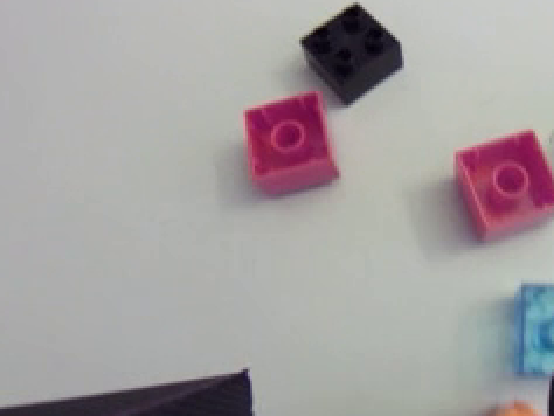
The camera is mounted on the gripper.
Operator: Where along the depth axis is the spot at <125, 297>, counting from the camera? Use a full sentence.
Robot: The picture puts the spot at <125, 297> at a depth of 22.9 cm.
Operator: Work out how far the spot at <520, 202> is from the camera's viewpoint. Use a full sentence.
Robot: Looking through the camera, the spot at <520, 202> is about 17.7 cm away.
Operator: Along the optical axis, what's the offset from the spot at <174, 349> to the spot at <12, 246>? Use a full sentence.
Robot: The front-to-back separation from the spot at <174, 349> back to the spot at <12, 246> is 4.5 cm.
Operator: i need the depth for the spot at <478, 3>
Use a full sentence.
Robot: From where the picture was taken, the spot at <478, 3> is about 22.6 cm away.
